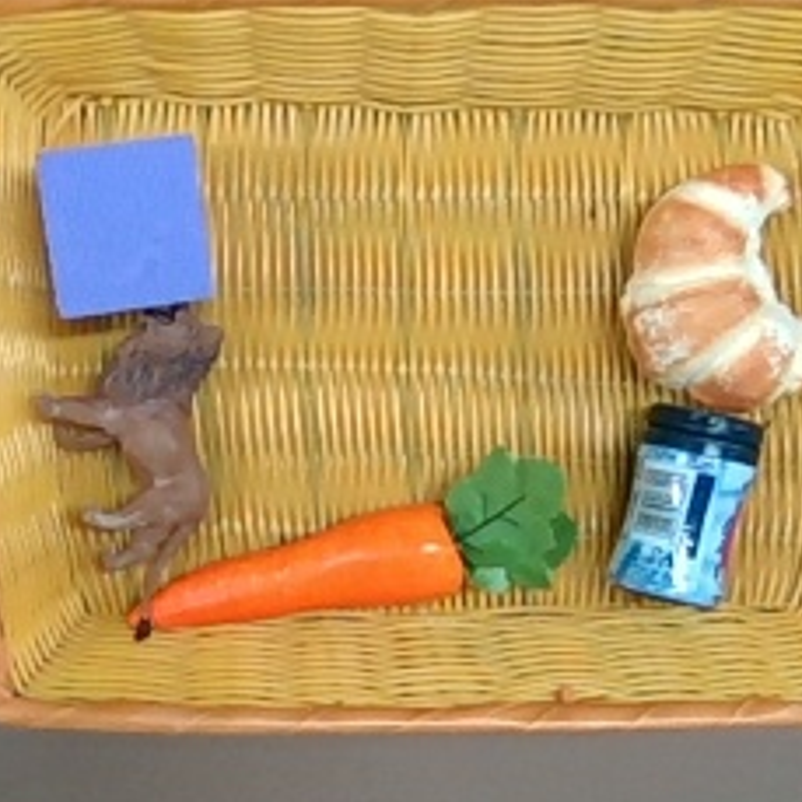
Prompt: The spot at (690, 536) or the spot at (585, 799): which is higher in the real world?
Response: spot at (690, 536)

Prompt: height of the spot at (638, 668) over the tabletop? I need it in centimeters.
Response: 3.1

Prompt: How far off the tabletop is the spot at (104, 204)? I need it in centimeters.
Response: 6.1

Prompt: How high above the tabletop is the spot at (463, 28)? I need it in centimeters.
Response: 5.6

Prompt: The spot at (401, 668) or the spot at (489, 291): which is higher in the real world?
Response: spot at (401, 668)

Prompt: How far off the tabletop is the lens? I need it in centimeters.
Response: 57.4

